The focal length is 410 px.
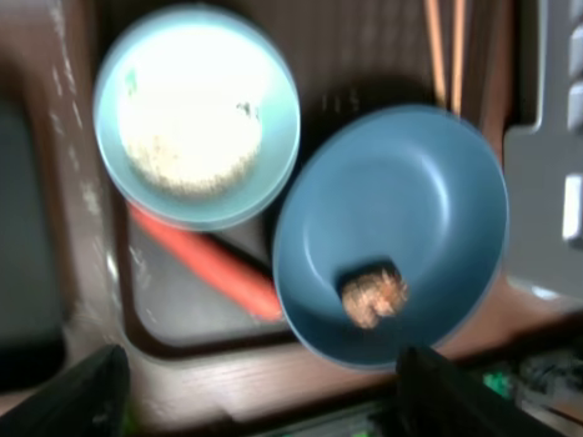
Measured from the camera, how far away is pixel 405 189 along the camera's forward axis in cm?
34.7

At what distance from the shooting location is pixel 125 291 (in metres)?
0.288

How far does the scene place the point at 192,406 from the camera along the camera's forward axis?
1.092ft

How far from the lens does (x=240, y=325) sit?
0.329m

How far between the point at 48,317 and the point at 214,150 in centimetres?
16.5

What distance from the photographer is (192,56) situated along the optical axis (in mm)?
237

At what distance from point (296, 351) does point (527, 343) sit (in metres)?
0.280

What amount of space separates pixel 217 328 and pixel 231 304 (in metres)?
0.024

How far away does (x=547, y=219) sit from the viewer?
0.364 metres

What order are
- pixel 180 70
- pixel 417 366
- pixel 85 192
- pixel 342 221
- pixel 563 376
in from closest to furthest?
pixel 417 366
pixel 180 70
pixel 85 192
pixel 342 221
pixel 563 376

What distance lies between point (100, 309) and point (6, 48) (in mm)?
179

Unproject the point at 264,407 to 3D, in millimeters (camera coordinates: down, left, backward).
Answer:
(168, 25, -358)

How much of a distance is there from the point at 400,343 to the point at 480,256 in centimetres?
10.0

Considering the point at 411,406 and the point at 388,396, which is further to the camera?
the point at 388,396

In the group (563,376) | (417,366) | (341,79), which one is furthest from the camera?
(563,376)

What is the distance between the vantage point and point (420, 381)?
0.087 metres

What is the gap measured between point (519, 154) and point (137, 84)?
0.320m

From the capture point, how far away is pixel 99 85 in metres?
0.208

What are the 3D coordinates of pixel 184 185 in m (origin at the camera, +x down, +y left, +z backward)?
(-0.023, 0.074, -0.274)

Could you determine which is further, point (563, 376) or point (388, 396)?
point (563, 376)

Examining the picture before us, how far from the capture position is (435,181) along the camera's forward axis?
0.348 meters

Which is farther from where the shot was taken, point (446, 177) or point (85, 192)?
point (446, 177)

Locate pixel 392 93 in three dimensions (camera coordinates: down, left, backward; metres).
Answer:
(-0.098, -0.078, -0.323)
